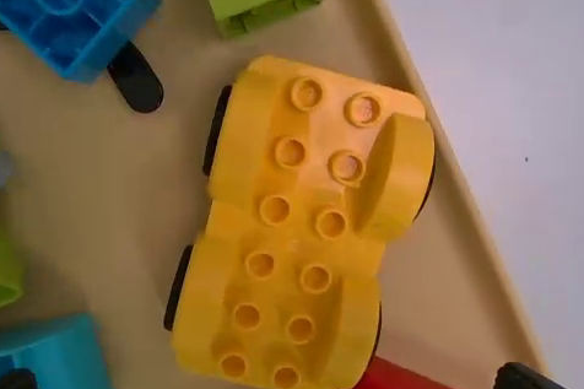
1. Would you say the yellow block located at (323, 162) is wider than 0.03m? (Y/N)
Y
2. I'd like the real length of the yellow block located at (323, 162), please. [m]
I'd guess 0.093m.
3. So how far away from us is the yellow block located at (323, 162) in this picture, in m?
I'd say 0.132m.
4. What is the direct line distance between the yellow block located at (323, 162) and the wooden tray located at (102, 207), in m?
Somewhere around 0.075m.
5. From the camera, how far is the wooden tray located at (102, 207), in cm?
Estimated at 15.8cm.
